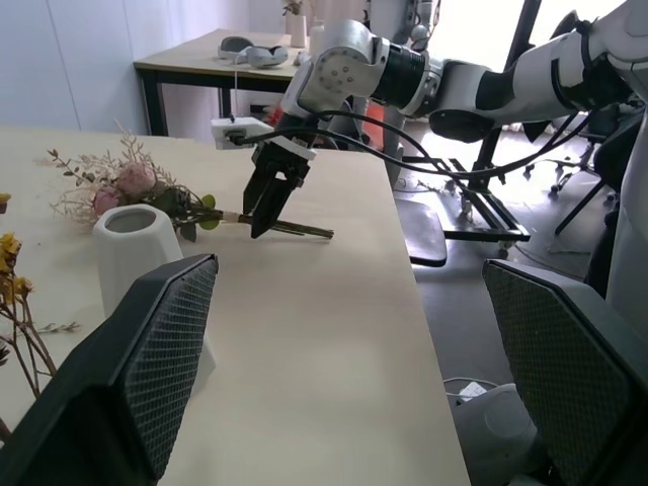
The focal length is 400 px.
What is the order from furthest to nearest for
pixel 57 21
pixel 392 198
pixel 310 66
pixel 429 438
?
pixel 57 21 → pixel 392 198 → pixel 310 66 → pixel 429 438

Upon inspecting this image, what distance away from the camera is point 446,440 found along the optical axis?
29.0 cm

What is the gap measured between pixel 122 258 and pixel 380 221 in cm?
37.1

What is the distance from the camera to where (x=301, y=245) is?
0.49 meters

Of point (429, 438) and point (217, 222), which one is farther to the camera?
point (217, 222)

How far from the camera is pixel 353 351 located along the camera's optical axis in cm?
35.6

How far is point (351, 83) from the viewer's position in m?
0.41

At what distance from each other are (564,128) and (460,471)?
1.092ft

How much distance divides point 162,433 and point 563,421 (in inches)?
2.82

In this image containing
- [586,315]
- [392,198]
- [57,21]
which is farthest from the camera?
[57,21]

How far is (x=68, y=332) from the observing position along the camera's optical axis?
0.33m

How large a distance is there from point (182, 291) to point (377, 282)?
37.0 cm

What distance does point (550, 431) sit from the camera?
0.245 feet

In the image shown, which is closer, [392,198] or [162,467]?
[162,467]

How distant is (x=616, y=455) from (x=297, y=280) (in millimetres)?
377

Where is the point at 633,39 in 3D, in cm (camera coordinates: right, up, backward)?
(23.2, 15.4, -29.6)

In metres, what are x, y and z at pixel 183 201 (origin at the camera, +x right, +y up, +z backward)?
(-0.160, 0.048, -0.456)

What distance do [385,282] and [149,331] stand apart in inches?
15.20

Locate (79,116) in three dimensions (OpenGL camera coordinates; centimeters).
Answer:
(-61.0, 31.8, -98.5)

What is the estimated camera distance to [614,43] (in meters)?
0.31

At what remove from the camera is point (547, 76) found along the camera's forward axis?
35.5 centimetres

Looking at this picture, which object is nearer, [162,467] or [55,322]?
[162,467]

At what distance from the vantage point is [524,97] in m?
0.38
